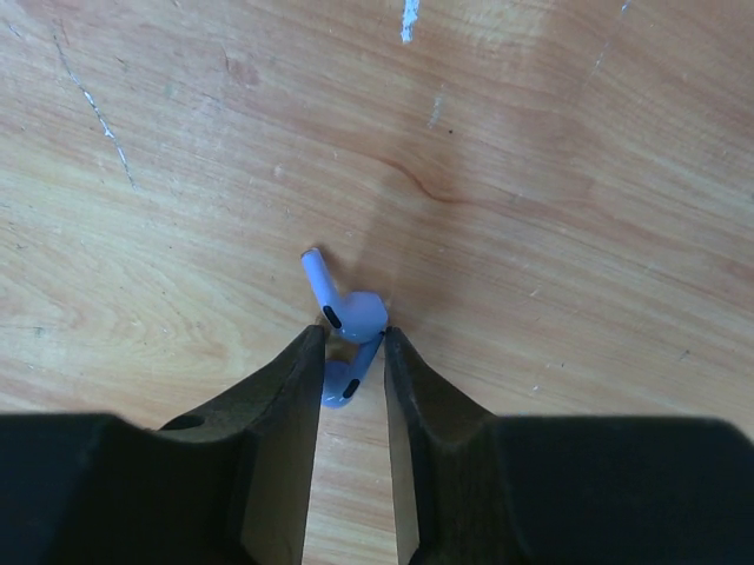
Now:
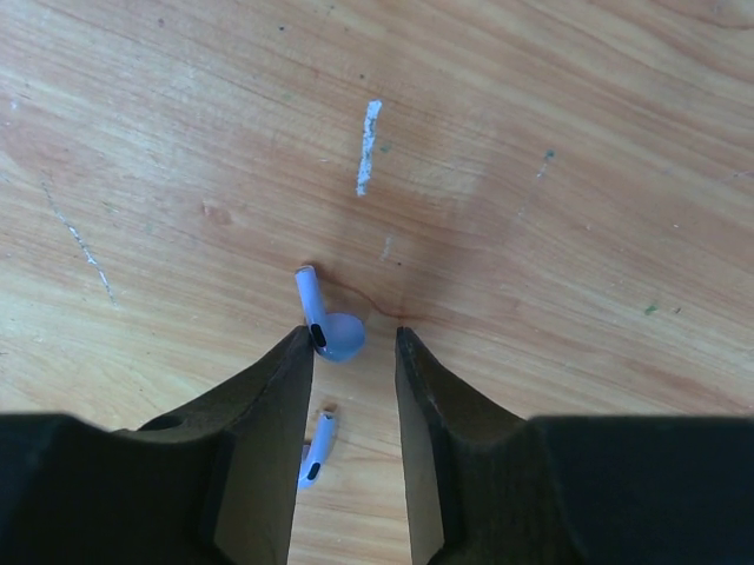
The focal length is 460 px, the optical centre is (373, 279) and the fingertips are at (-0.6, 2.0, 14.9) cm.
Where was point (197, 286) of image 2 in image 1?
[222, 163]
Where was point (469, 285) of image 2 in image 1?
[532, 159]
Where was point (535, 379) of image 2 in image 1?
[610, 285]
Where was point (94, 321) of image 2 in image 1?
[114, 209]
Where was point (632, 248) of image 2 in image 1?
[740, 107]
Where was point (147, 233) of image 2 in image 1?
[167, 97]
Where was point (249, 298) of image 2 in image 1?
[278, 178]
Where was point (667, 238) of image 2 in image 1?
out of view
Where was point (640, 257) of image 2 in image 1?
[750, 119]
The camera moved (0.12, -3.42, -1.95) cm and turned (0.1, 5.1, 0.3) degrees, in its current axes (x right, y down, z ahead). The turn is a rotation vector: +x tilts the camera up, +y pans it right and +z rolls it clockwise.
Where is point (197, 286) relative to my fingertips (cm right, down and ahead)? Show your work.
Match in image 1: (222, 163)
Lens distortion: small
Corrected for the turn = (222, 163) rotated by (-0.1, -5.1, -0.3) degrees = (175, 161)
Shift in y = 161 - 286 = -125 px
Pixels from centre = 161 - 279 = -118 px
Depth = (focal length * move down - pixels from centre * move ahead) / shift = (460 * (-3.42) - (-118) * (-1.95)) / (-125) = (-1573.2 - 230.1) / (-125) = -1803.3 / (-125) = 14.4 cm
Right of the camera = (x - centre x) * depth / focal length = (197 - 373) * 14.4 / 460 = -5.5 cm
Down from the camera = (y - centre y) * depth / focal length = (286 - 279) * 14.4 / 460 = 0.2 cm
Offset = (right, down, depth) - fingertips = (-5.5, 0.2, 14.4) - (-0.6, 2.0, 14.9) = (-4.9, -1.8, -0.5) cm
Between the fingers? maybe
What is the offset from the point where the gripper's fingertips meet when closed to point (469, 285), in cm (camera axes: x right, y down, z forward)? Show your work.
Match in image 1: (532, 159)
Lens distortion: small
Corrected for the turn = (532, 159) rotated by (-0.1, -5.1, -0.3) degrees = (487, 162)
Shift in y = 162 - 285 = -123 px
Pixels from centre = 162 - 279 = -117 px
Depth = (focal length * move down - pixels from centre * move ahead) / shift = (460 * (-3.42) - (-117) * (-1.95)) / (-123) = (-1573.2 - 228.15) / (-123) = -1801.35 / (-123) = 14.6 cm
Right of the camera = (x - centre x) * depth / focal length = (469 - 373) * 14.6 / 460 = 3.0 cm
Down from the camera = (y - centre y) * depth / focal length = (285 - 279) * 14.6 / 460 = 0.2 cm
Offset = (right, down, depth) - fingertips = (3.0, 0.2, 14.6) - (-0.6, 2.0, 14.9) = (3.6, -1.8, -0.3) cm
Between the fingers? maybe
